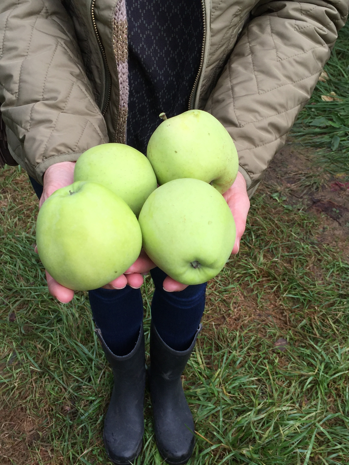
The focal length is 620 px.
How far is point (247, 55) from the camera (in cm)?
64.8
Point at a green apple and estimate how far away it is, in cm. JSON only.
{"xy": [86, 236], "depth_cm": 51.5}
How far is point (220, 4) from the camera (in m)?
0.589
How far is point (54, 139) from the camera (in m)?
0.591
